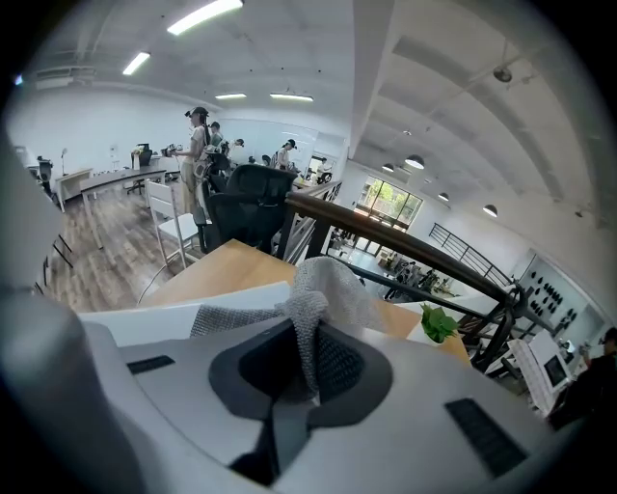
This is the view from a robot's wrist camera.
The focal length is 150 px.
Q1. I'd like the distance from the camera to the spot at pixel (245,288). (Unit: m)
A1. It's 0.429 metres away.

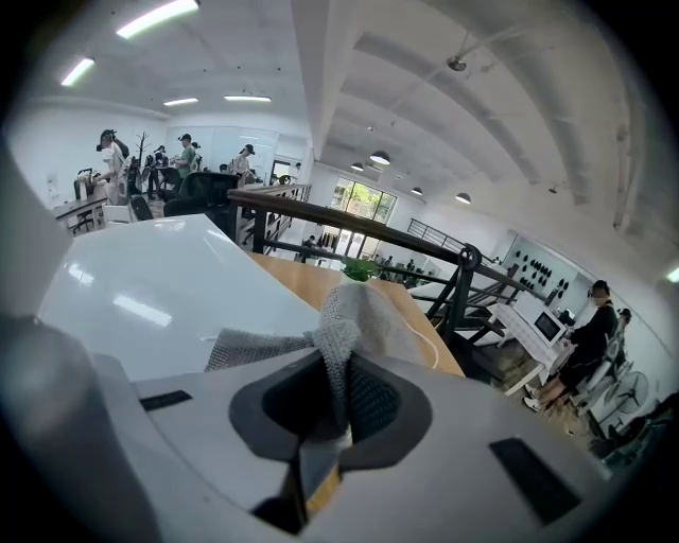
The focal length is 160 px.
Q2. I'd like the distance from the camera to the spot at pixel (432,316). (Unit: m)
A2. It's 1.296 metres away.

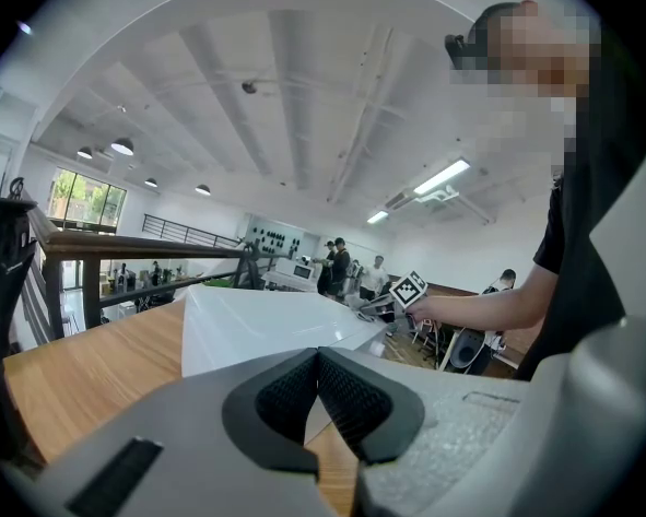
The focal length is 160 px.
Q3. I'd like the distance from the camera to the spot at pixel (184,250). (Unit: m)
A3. It's 0.764 metres away.

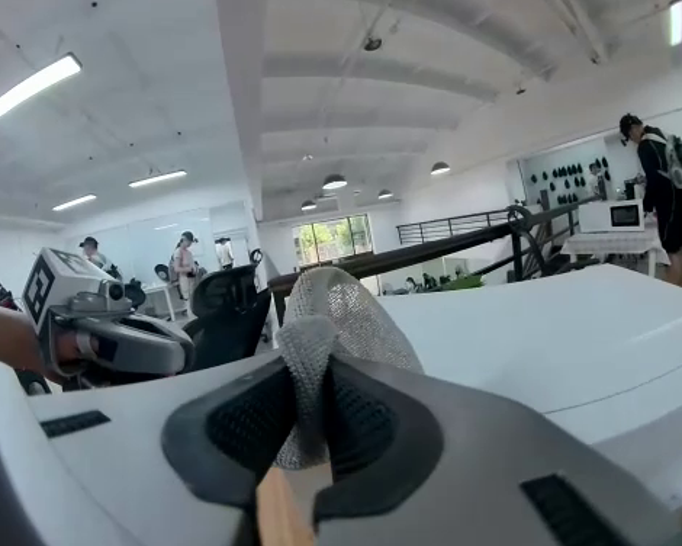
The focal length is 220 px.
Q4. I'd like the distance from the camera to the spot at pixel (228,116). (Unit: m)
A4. It's 3.098 metres away.

